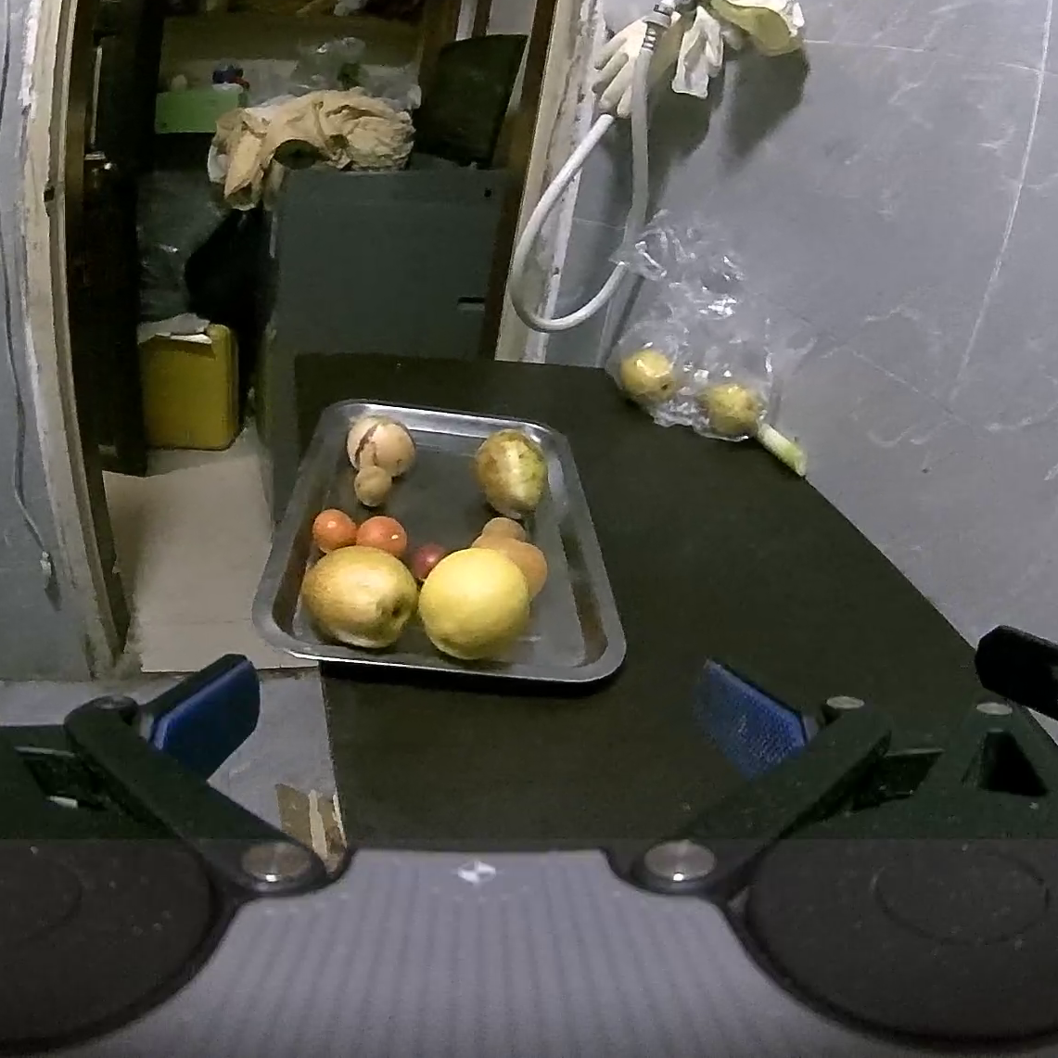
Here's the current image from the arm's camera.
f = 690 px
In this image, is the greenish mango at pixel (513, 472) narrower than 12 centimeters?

yep

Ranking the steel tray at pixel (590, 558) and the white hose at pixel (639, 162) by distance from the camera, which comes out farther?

That's the white hose.

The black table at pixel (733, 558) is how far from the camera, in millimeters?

501 millimeters or so.

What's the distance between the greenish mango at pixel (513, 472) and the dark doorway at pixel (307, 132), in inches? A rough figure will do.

About 52 inches apart.

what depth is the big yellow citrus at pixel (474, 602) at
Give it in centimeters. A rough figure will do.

Maybe 34 centimeters.

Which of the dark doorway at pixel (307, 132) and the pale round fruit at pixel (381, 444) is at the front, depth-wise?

That would be the pale round fruit.

